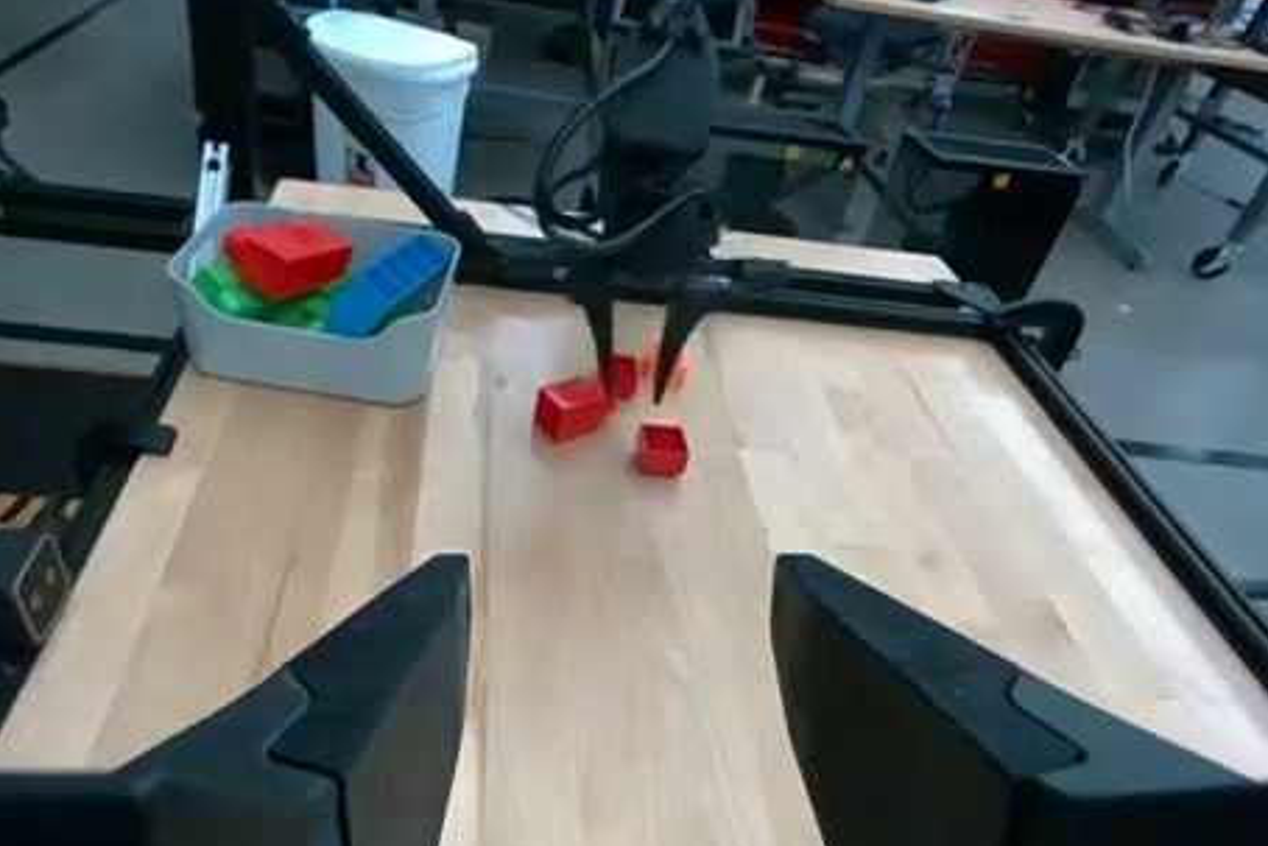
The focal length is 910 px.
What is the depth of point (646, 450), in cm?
63.7
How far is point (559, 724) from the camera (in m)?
0.47
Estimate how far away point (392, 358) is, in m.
0.64
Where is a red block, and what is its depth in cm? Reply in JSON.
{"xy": [291, 255], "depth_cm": 65.3}
